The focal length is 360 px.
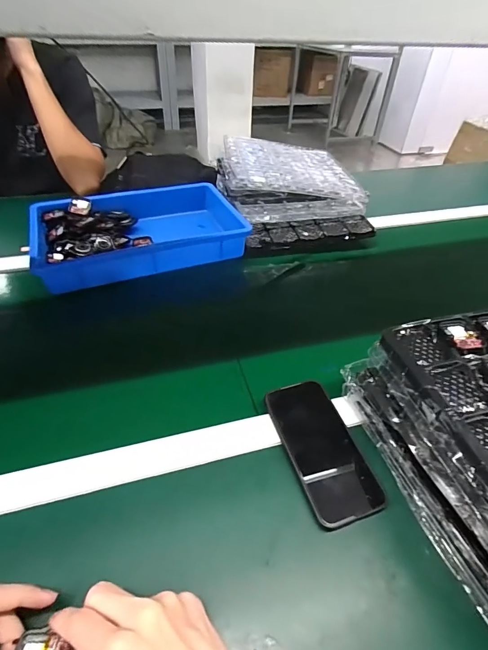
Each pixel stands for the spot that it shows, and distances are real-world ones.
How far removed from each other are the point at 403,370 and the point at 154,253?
1.424ft

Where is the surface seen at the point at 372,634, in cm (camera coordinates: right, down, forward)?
(10.7, 25.9, 30.2)

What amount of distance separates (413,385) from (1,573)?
433 mm

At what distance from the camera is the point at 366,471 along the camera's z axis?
375 millimetres

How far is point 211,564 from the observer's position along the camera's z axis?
0.34 meters

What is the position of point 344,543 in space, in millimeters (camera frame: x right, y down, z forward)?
(97, 211, 348)

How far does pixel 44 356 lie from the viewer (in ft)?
4.13

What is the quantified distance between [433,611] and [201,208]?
775mm

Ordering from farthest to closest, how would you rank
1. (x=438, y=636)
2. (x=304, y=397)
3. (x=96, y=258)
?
(x=96, y=258), (x=304, y=397), (x=438, y=636)

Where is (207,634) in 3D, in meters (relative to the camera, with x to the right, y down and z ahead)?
(-0.026, 0.227, 0.264)

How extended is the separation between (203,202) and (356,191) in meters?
0.34

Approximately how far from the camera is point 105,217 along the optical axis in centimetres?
70.9

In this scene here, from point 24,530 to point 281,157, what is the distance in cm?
80.2

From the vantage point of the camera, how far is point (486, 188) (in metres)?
1.93

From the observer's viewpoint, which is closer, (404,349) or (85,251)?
(404,349)

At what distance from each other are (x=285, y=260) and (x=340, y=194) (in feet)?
0.56

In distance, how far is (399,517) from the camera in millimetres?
366

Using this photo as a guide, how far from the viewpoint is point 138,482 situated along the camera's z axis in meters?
0.39

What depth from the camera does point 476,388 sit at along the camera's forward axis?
1.120 ft

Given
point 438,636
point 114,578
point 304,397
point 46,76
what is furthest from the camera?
point 46,76

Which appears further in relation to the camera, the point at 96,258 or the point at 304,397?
the point at 96,258

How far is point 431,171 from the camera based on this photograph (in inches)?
83.97

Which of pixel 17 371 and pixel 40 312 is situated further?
pixel 17 371
